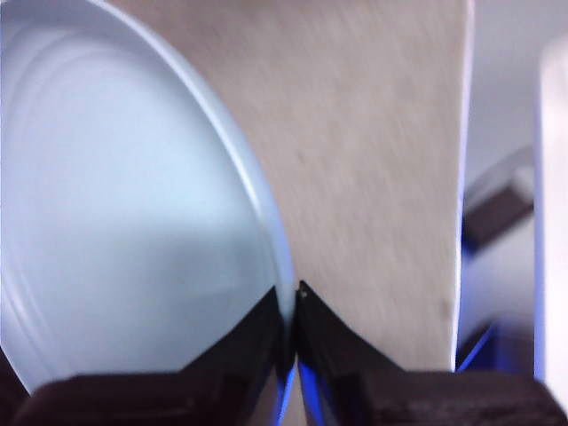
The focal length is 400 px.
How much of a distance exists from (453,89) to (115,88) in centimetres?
29.4

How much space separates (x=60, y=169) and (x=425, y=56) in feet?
1.049

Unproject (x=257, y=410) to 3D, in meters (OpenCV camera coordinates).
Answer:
(-0.007, 0.040, 0.082)

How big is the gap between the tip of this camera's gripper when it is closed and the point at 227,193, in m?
0.039

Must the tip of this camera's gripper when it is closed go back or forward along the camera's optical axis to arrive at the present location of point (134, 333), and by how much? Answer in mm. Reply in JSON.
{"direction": "forward", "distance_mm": 42}

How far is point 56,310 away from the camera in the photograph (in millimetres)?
196

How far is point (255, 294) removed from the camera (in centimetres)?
13.6

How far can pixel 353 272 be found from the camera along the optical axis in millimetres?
303

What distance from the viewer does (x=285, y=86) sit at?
0.396m

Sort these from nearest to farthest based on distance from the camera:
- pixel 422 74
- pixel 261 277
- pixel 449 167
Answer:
pixel 261 277
pixel 449 167
pixel 422 74

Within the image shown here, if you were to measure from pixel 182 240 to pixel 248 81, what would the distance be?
11.79 inches

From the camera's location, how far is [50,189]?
7.02 inches

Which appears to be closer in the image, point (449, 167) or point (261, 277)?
point (261, 277)

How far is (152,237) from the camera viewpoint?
0.158 m

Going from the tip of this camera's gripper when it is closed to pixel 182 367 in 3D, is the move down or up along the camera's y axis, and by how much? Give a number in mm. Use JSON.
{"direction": "down", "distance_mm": 36}

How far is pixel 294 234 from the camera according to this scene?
0.328 metres

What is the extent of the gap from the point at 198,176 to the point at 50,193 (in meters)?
0.086

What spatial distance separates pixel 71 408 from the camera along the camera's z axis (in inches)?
2.05

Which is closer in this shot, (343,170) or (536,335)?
(536,335)

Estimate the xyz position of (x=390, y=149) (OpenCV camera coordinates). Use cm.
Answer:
(8.4, -5.4, 33.9)

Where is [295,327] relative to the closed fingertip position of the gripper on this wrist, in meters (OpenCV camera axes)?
(0.001, 0.006, -0.018)

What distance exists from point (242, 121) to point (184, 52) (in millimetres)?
132

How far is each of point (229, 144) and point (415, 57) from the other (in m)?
0.309

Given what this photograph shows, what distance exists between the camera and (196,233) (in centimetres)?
14.6

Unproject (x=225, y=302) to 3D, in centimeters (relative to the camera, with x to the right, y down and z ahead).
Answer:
(-2.3, 3.2, 14.5)

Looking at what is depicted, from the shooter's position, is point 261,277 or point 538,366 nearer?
point 261,277

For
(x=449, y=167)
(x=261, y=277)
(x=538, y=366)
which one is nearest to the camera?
(x=261, y=277)
